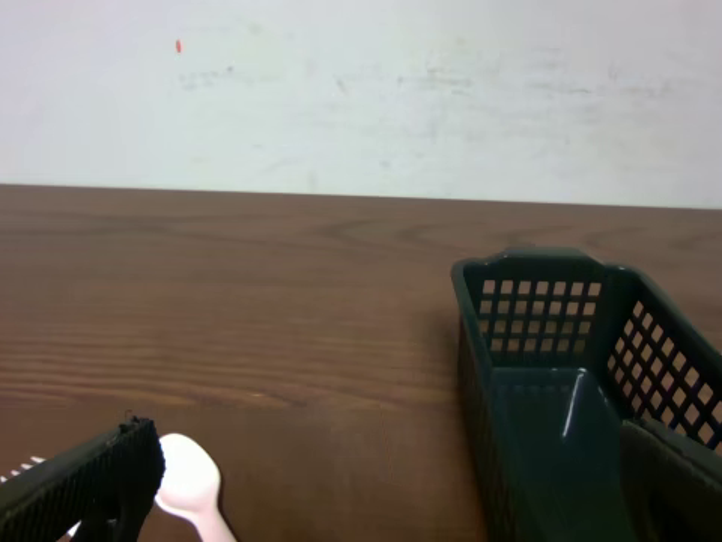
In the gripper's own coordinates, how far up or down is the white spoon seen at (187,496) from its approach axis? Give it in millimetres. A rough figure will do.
145 millimeters down.
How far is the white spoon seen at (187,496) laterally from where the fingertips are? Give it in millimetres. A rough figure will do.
102 millimeters left.
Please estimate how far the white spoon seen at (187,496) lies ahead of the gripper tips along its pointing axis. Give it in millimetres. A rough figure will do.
About 106 millimeters.
